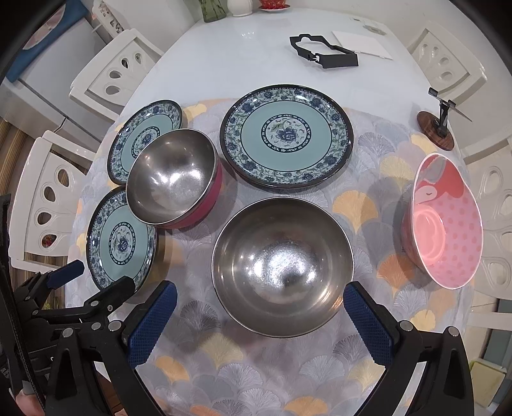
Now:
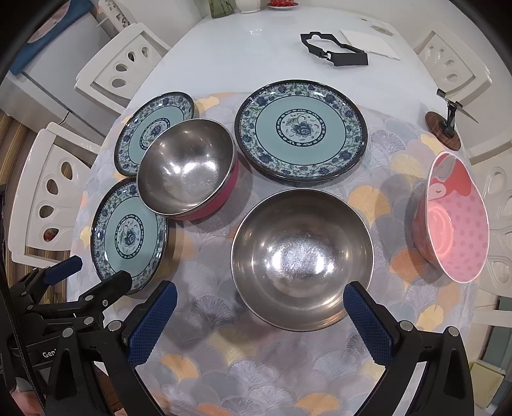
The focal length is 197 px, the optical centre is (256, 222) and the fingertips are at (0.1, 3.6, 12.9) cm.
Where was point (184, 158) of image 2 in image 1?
[170, 168]
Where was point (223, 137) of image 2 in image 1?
[207, 146]
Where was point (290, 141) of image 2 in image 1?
[274, 148]
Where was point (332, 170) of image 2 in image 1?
[316, 176]
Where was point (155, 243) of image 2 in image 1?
[146, 250]
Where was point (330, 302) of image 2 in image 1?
[311, 309]
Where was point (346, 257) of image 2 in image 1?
[326, 264]
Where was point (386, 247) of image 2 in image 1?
[373, 252]
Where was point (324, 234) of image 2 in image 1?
[304, 241]
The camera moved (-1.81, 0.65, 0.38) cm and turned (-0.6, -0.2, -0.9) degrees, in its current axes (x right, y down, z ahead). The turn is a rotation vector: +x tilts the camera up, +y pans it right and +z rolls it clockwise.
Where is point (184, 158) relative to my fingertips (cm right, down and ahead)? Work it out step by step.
Match in image 1: (170, 168)
Lens distortion: too large to triangulate
Estimated depth ≈ 24.7 cm
Right of the camera ≈ -9.8 cm
Down from the camera ≈ -8.8 cm
From the fingertips = (right, down, depth) - fingertips = (-9.8, -8.8, 24.7) - (0.1, 3.6, 12.9) = (-9.9, -12.4, 11.8) cm
If I closed now, would that point be between the fingertips? no
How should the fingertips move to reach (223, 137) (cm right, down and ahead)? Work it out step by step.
Match in image 1: (207, 146)
Lens distortion: too large to triangulate
Estimated depth ≈ 21.5 cm
Right of the camera ≈ -3.8 cm
Down from the camera ≈ -10.0 cm
From the fingertips = (right, down, depth) - fingertips = (-3.8, -10.0, 21.5) - (0.1, 3.6, 12.9) = (-3.9, -13.6, 8.6) cm
If I closed now, would that point be between the fingertips? no
